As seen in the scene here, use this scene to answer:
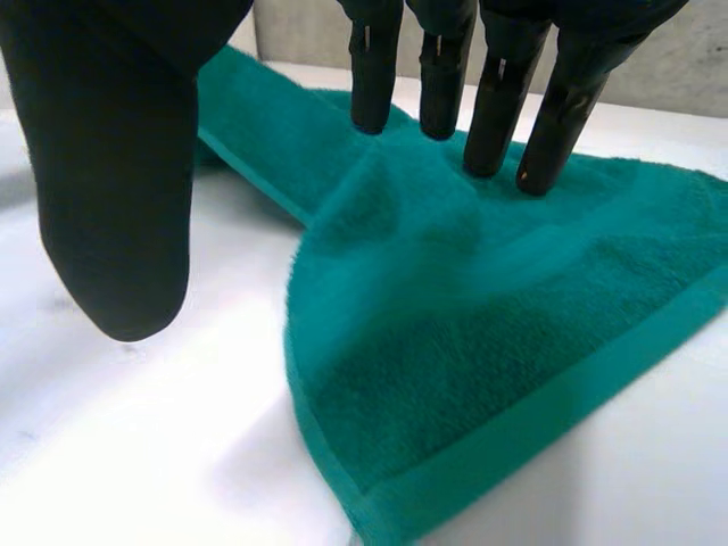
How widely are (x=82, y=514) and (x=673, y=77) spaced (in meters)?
0.745

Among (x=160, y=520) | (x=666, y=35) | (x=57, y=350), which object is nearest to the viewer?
(x=160, y=520)

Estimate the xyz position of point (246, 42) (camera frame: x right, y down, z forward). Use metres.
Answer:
(-0.228, -0.455, 0.893)

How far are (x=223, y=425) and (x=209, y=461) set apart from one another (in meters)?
0.018

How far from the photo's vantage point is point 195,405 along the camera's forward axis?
0.214 m

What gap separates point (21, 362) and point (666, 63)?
2.439ft

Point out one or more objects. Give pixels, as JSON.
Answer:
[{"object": "towel", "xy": [478, 330]}]

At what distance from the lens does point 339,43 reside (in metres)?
0.829

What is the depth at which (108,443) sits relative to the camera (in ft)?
0.654

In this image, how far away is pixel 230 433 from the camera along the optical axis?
0.203 meters

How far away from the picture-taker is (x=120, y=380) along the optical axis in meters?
0.227

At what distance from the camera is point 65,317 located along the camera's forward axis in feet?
0.855

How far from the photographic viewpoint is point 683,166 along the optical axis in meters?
0.438

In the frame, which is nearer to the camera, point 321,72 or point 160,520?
point 160,520

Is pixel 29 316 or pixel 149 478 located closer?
pixel 149 478

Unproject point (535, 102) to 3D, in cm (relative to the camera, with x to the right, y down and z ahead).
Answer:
(25.3, -24.0, 64.3)

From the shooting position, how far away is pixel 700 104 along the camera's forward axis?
0.577 metres

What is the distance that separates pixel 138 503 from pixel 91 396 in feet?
0.225
